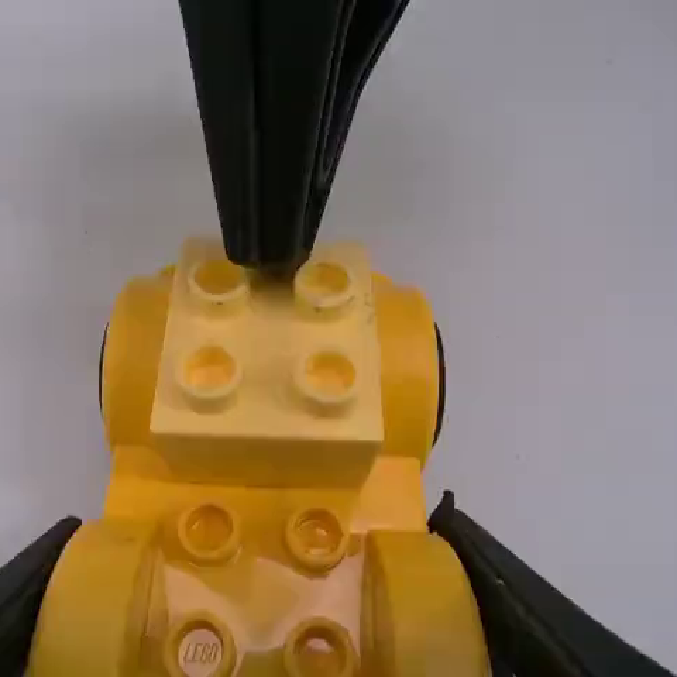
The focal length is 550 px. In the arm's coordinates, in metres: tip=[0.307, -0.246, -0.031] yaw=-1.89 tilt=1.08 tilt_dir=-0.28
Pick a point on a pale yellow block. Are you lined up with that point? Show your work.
Pale yellow block: pixel (268, 409)
Going straight down, the gripper lands at: (260, 543)
Gap right in the image ≈ 0.003 m
Gap up in the image ≈ 0.009 m
Image right, in the arm's axes = (cos(yaw), sin(yaw)) = (cos(-1.89), sin(-1.89)) = (-0.314, -0.949)
Image up, in the arm's axes = (-sin(yaw), cos(yaw)) = (0.949, -0.314)
Move = gap right · image right + gap up · image up = 0.003 · (-0.314, -0.949) + 0.009 · (0.949, -0.314) = (0.008, -0.006) m
New position = tip + move = (0.307, -0.246) + (0.008, -0.006) = (0.315, -0.252) m
Distance to move = √(0.008² + (-0.006)²) = 0.010 m
Lined up (within 0.02 m)? 0.010 < 0.02, so yes
